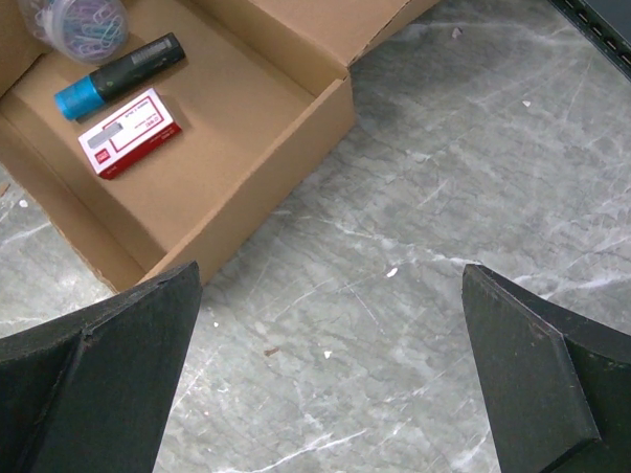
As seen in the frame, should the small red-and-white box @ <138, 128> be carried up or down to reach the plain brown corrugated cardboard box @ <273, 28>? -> Up
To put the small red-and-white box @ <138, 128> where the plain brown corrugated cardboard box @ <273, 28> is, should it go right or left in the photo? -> Right
